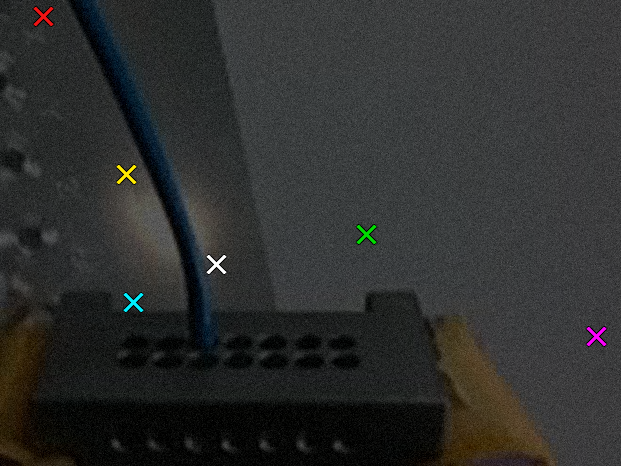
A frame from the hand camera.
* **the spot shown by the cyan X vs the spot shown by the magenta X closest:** the spot shown by the cyan X
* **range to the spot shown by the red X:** 28 centimeters
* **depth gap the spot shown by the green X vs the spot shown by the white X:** 7 centimeters
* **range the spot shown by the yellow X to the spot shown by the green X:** 10 centimeters
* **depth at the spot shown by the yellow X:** 29 centimeters
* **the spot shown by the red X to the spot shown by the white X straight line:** 8 centimeters
